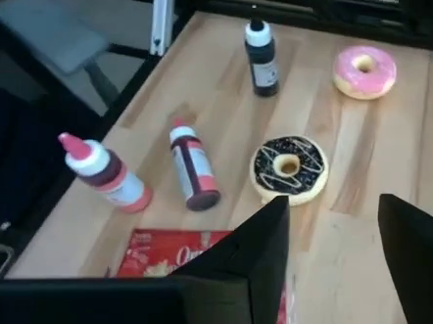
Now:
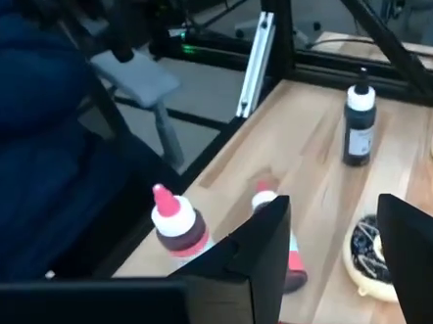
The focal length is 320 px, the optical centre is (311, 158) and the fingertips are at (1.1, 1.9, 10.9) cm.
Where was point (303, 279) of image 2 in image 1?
[217, 196]
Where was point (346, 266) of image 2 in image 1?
[251, 183]
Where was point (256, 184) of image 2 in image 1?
[174, 120]
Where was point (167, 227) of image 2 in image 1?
[84, 168]
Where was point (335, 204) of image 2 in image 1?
[245, 131]
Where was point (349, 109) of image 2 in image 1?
[248, 45]
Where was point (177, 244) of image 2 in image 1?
[96, 180]
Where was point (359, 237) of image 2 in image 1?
[261, 158]
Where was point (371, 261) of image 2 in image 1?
[270, 177]
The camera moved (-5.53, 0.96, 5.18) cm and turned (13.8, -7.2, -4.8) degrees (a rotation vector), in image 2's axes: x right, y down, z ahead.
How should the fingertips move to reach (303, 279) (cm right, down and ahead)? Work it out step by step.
Match in image 1: (217, 196)
Lens distortion: small
Corrected for the turn = (217, 196) rotated by (-13.8, 7.2, 4.8) degrees = (249, 269)
Parallax in x = 249 - 303 = -54 px
Pixels from centre = 249 - 311 = -62 px
Depth = (focal length * move right - pixels from centre * move ahead) / parallax = (320 * (-5.53) - (-62) * 5.18) / (-54) = (-1769.6 - (-321.16)) / (-54) = -1448.44 / (-54) = 26.8 cm
Right of the camera = (x - centre x) * depth / focal length = (303 - 311) * 26.8 / 320 = -0.7 cm
Down from the camera = (y - centre y) * depth / focal length = (279 - 158) * 26.8 / 320 = 10.1 cm
From the fingertips = (right, down, depth) - fingertips = (-0.7, 10.1, 26.8) - (1.1, 1.9, 10.9) = (-1.8, 8.2, 15.9) cm
Between the fingers? no
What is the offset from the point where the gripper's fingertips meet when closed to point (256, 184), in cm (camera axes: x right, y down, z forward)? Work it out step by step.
Match in image 1: (174, 120)
Lens distortion: small
Corrected for the turn = (174, 120) rotated by (-13.8, 7.2, 4.8) degrees = (220, 188)
Parallax in x = 220 - 256 = -36 px
Pixels from centre = 220 - 311 = -91 px
Depth = (focal length * move right - pixels from centre * move ahead) / parallax = (320 * (-5.53) - (-91) * 5.18) / (-36) = (-1769.6 - (-471.38)) / (-36) = -1298.22 / (-36) = 36.1 cm
Right of the camera = (x - centre x) * depth / focal length = (256 - 311) * 36.1 / 320 = -6.2 cm
Down from the camera = (y - centre y) * depth / focal length = (184 - 158) * 36.1 / 320 = 2.9 cm
From the fingertips = (right, down, depth) - fingertips = (-6.2, 2.9, 36.1) - (1.1, 1.9, 10.9) = (-7.3, 1.0, 25.2) cm
Between the fingers? no
